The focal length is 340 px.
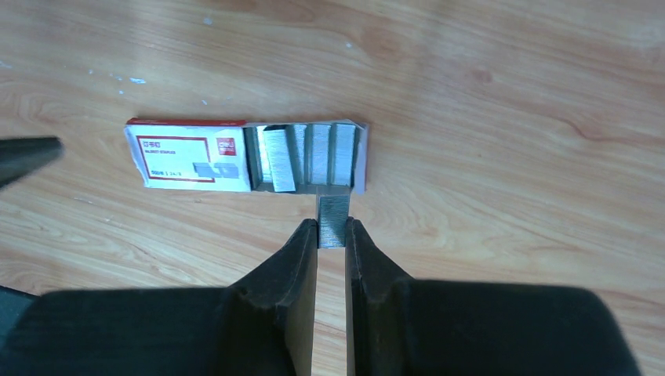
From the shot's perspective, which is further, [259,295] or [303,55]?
[303,55]

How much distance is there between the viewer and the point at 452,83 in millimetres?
159

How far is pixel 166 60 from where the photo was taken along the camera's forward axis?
17.3cm

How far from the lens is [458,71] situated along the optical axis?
0.16m

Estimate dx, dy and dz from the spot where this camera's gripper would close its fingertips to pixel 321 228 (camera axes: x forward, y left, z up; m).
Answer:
(-0.014, -0.003, 0.001)

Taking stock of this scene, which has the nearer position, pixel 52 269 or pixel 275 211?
pixel 275 211

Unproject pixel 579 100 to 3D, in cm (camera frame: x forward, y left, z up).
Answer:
(15.4, -11.6, 4.0)

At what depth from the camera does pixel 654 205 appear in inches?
6.78

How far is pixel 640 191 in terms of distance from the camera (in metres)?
0.17

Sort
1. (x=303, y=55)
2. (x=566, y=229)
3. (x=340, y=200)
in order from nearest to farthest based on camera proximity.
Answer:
(x=340, y=200) → (x=303, y=55) → (x=566, y=229)

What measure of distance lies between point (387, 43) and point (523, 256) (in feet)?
0.48

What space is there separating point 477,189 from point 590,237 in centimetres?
7.1

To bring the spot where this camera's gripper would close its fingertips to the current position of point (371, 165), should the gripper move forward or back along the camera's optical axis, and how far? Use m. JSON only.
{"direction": "forward", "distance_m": 0.035}

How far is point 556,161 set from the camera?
16.9 centimetres

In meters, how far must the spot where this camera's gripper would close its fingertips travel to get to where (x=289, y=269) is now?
0.06

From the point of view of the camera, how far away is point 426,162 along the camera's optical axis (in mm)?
179

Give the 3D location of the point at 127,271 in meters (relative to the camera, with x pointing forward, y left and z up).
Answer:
(0.253, 0.153, -0.065)

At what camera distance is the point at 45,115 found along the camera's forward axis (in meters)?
0.20

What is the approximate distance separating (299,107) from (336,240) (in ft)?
0.25

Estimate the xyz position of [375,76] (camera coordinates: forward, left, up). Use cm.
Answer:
(16.2, -2.2, 5.3)

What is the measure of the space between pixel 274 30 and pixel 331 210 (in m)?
0.09

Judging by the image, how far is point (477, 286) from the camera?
0.03 m

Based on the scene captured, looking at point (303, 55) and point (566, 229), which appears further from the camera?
point (566, 229)

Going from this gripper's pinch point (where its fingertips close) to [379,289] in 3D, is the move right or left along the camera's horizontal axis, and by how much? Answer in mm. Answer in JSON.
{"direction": "right", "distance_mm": 17}

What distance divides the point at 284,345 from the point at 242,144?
0.14 meters

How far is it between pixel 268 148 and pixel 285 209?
0.04 metres

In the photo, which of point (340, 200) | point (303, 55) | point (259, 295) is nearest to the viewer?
point (259, 295)
